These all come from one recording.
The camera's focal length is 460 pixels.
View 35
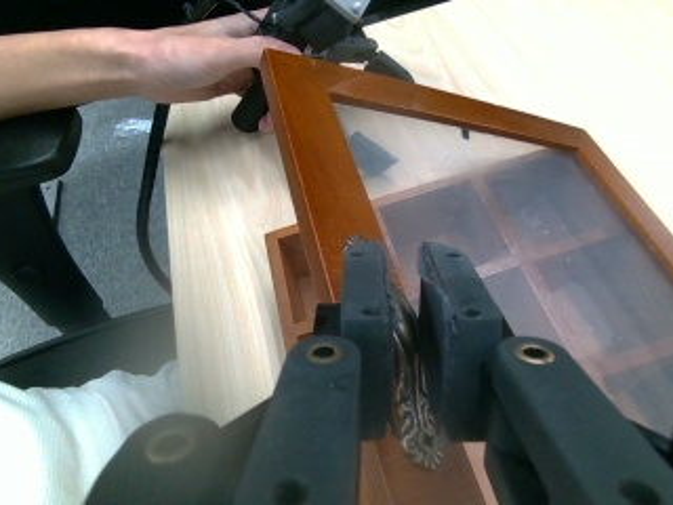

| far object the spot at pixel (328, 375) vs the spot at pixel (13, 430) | the spot at pixel (13, 430) |
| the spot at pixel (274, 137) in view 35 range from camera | 39.3 cm |
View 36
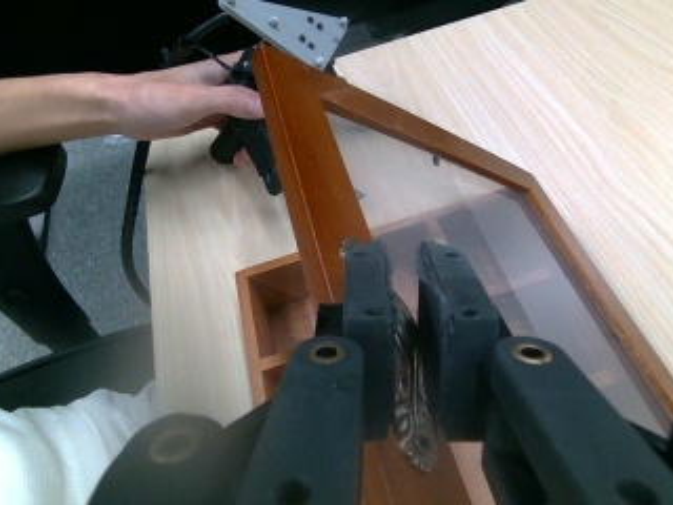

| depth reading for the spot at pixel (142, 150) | 42.0 cm |
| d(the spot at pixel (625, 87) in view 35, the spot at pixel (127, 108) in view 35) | 158.0 cm |
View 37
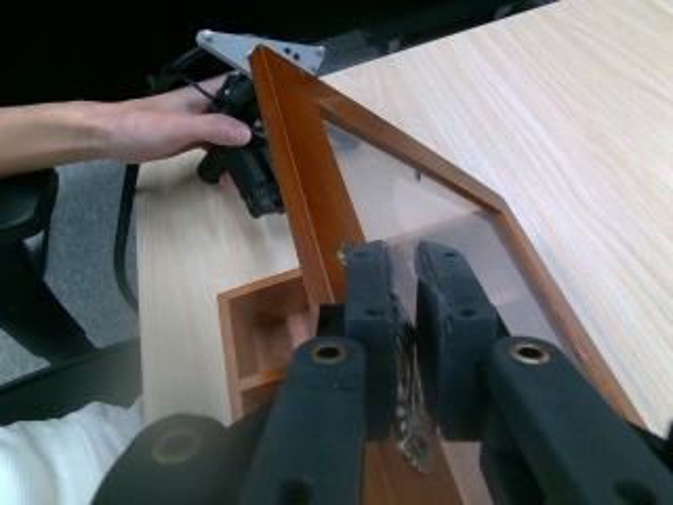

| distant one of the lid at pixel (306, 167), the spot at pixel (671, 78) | the spot at pixel (671, 78) |
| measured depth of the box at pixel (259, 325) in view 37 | 33.6 cm |
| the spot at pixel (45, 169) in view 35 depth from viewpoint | 33.2 cm |
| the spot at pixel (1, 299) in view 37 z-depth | 45.8 cm |
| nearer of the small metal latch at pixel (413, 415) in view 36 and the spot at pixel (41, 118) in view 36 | the small metal latch at pixel (413, 415) in view 36 |
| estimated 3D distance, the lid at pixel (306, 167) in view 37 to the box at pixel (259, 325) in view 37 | 19.2 cm |
